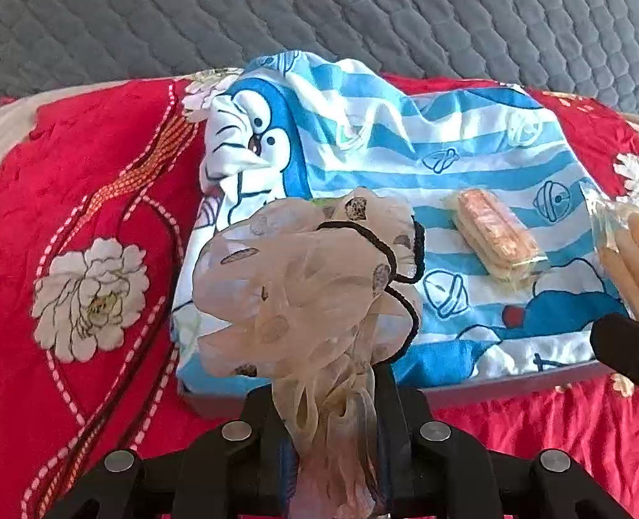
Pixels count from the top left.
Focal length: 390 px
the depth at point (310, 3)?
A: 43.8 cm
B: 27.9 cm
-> A
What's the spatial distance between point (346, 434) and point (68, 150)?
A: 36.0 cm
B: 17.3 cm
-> A
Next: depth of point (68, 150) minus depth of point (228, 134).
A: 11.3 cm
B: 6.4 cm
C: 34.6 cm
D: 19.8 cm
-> B
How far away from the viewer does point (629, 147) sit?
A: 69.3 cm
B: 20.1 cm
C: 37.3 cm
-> C
